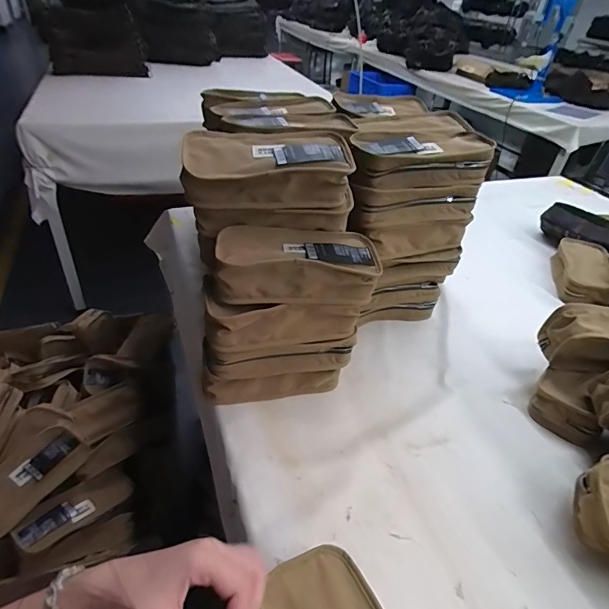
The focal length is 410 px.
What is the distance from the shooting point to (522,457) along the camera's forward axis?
20.36 inches

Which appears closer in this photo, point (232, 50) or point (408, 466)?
point (408, 466)

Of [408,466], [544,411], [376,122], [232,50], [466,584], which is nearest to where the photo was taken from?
[466,584]

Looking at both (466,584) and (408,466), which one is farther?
(408,466)

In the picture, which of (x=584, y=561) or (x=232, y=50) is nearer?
(x=584, y=561)

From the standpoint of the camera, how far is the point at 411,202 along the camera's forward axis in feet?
1.776

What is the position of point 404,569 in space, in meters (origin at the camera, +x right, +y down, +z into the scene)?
(0.099, 0.262, 0.403)

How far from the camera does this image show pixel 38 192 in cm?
142.4

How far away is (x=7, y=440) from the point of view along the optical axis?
768mm

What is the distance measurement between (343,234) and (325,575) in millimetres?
361

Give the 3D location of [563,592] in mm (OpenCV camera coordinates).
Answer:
(257, 285, 404)

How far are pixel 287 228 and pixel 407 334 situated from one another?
0.297m

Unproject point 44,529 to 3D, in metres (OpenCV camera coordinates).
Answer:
(-0.444, 0.384, 0.702)

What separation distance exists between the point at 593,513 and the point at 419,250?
1.209ft

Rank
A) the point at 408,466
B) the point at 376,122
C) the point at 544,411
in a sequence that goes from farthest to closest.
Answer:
the point at 376,122
the point at 544,411
the point at 408,466

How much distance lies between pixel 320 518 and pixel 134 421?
22.64 inches

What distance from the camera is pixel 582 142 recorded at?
6.783ft

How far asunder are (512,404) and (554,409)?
0.174 ft

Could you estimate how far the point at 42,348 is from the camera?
1.098m

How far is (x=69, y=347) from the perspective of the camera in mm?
1110

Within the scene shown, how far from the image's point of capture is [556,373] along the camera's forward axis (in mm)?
573

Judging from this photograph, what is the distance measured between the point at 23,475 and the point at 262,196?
0.655 m

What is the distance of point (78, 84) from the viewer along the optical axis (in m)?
1.912
